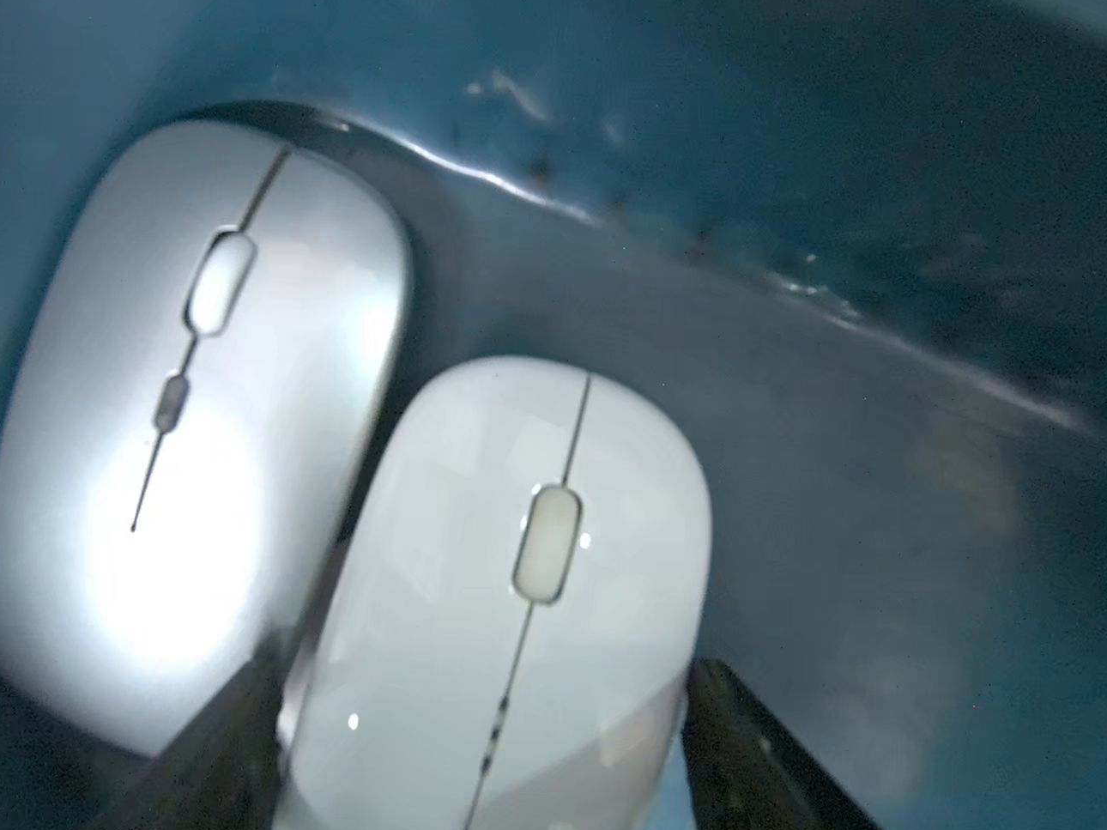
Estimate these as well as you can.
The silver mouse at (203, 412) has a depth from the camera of 91 millimeters.
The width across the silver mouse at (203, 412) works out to 57 millimeters.
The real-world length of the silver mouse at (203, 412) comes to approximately 100 millimeters.
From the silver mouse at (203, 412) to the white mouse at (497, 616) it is 54 millimeters.
